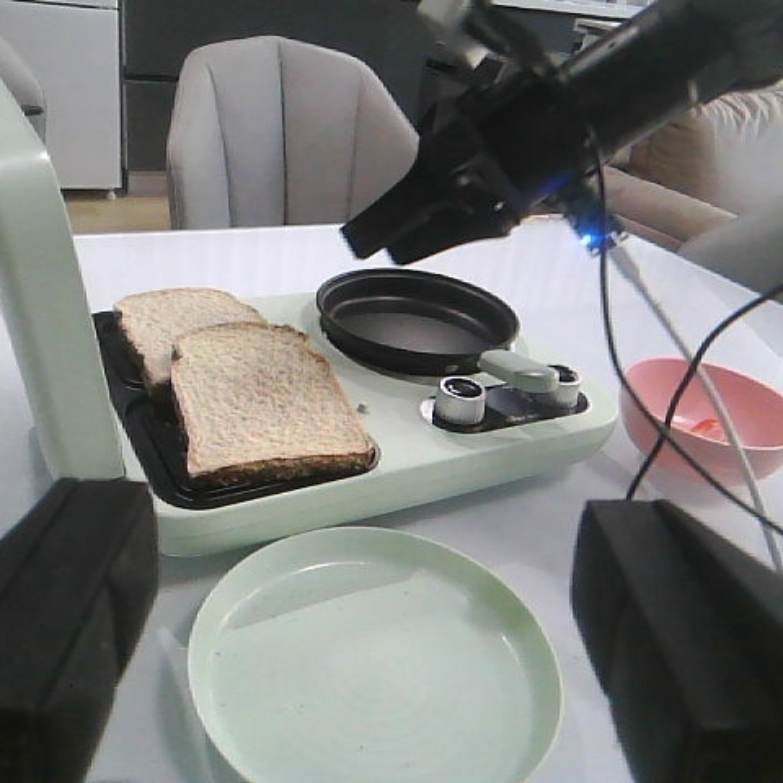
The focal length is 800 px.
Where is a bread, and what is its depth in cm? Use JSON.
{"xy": [266, 415], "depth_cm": 47.7}
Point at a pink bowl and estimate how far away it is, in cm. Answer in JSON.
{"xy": [767, 420], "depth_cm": 62.6}
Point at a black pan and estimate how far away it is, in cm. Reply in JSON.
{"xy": [408, 322], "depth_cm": 67.1}
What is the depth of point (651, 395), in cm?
65.2
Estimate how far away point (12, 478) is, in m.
0.512
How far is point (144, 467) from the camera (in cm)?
45.1
